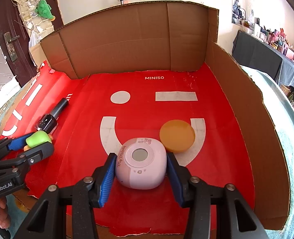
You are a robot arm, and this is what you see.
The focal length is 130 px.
(1) More than 80 millimetres between the camera and the red MINISO sheet near (152, 108)?
Solution: yes
(2) From where this photo was taken, how far away is the orange disc near (177, 135)? (in mm)
Solution: That's 125 millimetres.
(3) How distant is point (110, 27) from the open cardboard box near (132, 42)? (in mm)
Solution: Roughly 48 millimetres.
(4) From this vantage point, how far off is the open cardboard box near (132, 42)? (in mm)
Solution: About 193 millimetres from the camera.
(5) What's the length of the vector from the orange disc near (177, 135) to point (36, 173)? (in mm)
Solution: Estimated: 195 millimetres.
(6) How far off is point (36, 173) from whoever took this picture? (in mm)
Solution: I'd say 116 millimetres.
(7) Is point (60, 129) in front of point (230, 76), as seen from the camera?
Solution: no
(8) Okay, how far behind point (110, 27) does point (145, 64) sit? (in mm)
Solution: Around 58 millimetres deeper.
